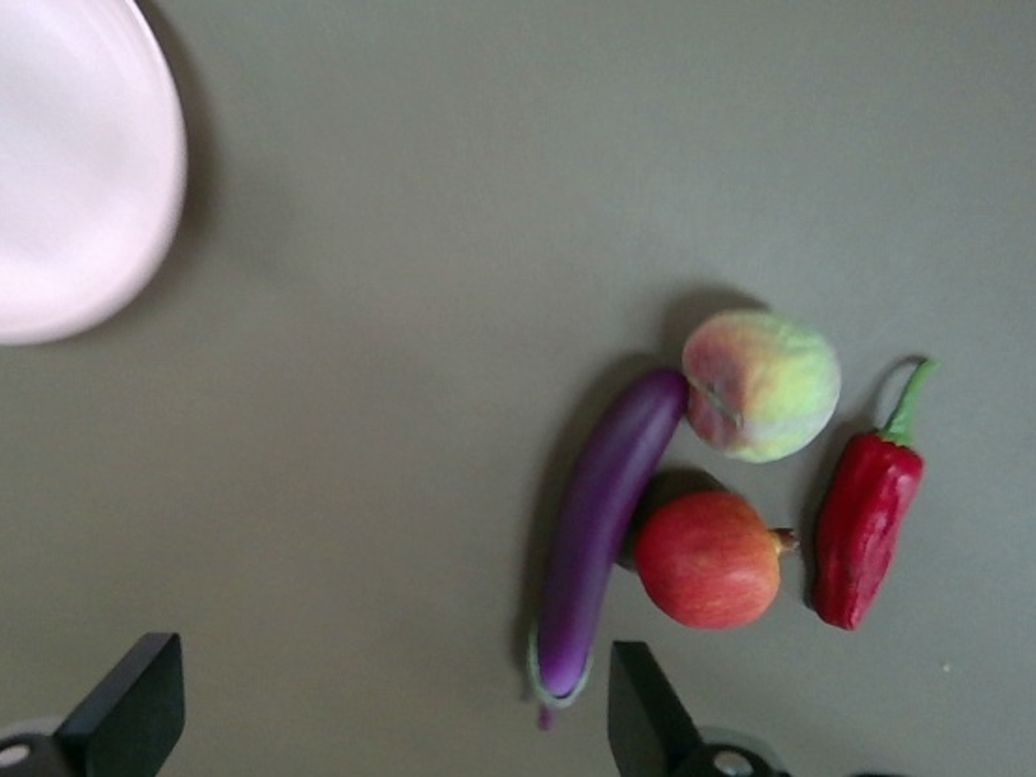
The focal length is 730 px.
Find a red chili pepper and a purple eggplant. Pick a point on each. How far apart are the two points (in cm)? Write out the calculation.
Red chili pepper: at (879, 472), depth: about 39.6 cm
Purple eggplant: at (617, 463), depth: about 38.5 cm
Difference in the image plane: about 14.8 cm
Depth difference = 39.6 - 38.5 = 1.1 cm
Straight-line distance = sqrt(difference in the image plane^2 + depth difference^2) = sqrt(14.8^2 + 1.1^2) = 14.8 cm
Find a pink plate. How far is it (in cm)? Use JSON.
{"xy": [14, 145], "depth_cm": 34.2}
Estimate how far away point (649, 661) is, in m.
0.139
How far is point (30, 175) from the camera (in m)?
0.347
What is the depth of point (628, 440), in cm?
38.3
